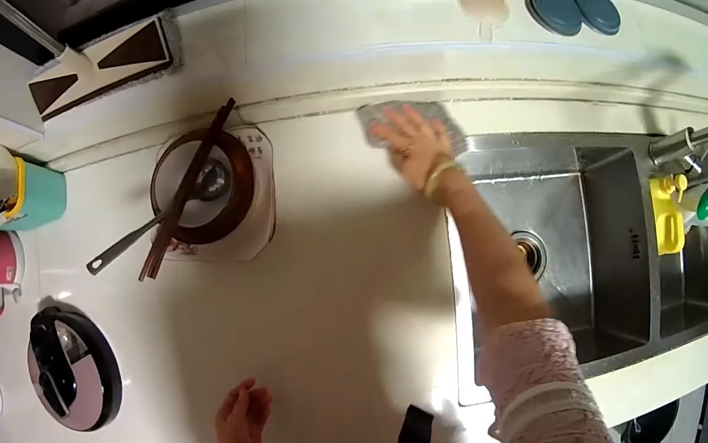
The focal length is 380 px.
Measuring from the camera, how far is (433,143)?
0.525 metres

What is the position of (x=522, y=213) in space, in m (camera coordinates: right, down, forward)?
(0.368, -0.021, 0.763)

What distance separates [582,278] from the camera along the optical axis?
74.1 centimetres

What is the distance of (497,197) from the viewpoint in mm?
763

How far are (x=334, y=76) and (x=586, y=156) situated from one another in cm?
55.1

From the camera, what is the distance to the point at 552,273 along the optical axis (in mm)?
750

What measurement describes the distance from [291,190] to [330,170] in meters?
0.066

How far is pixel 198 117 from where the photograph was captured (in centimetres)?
57.0

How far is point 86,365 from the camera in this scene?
19.49 inches

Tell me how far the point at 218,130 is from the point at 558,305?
0.737 m

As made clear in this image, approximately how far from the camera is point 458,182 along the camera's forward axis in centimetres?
44.4

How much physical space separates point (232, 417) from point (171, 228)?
0.841 ft

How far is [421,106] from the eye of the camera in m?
0.556

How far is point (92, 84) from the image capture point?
0.416m

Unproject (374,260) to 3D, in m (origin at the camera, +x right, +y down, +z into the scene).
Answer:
(0.028, 0.054, 0.519)

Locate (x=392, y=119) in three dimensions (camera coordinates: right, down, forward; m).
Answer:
(0.057, -0.151, 0.541)

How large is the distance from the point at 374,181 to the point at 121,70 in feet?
1.314
